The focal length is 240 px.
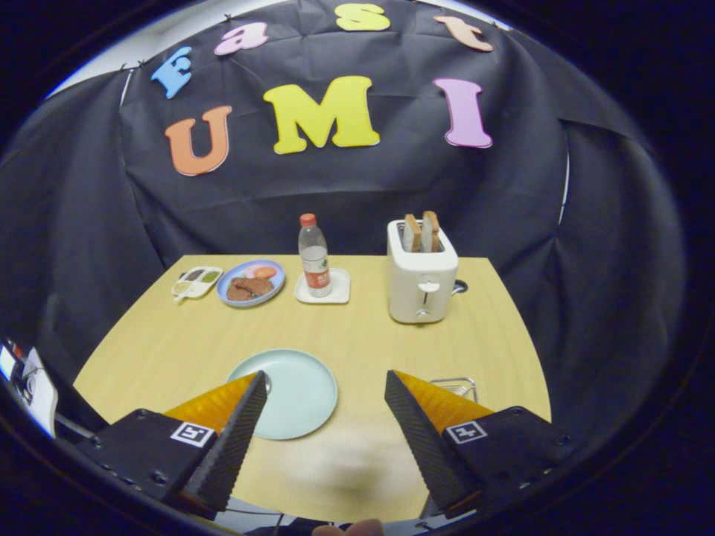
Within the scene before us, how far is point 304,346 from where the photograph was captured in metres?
0.457

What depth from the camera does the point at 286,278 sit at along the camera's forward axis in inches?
26.64

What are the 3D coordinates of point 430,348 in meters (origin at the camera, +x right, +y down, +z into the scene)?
(0.152, 0.183, 0.442)

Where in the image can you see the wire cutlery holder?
[456, 386]

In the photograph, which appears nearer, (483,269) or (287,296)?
(287,296)

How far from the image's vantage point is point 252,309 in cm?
55.6

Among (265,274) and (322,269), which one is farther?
(265,274)

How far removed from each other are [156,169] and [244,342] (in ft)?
3.037

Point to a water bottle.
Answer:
(315, 257)

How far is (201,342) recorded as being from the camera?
1.460 feet

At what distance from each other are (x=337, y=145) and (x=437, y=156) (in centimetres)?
31.6

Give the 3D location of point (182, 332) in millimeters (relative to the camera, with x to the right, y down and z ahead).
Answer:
(-436, 188, 464)

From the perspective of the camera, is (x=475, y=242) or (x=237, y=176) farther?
(x=475, y=242)

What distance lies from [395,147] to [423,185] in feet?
0.542

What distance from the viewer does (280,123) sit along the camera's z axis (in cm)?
61.1

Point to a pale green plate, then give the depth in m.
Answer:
(299, 394), 0.349 m

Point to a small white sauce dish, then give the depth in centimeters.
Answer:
(196, 283), 62.7 centimeters

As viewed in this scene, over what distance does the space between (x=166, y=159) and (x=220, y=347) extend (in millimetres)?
886

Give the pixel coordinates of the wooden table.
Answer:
(366, 327)

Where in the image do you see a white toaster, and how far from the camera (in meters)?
(421,279), 0.424 meters

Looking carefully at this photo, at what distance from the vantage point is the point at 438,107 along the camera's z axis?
54.9 cm

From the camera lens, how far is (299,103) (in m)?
0.571

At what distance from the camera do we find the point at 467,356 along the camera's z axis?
0.412 meters
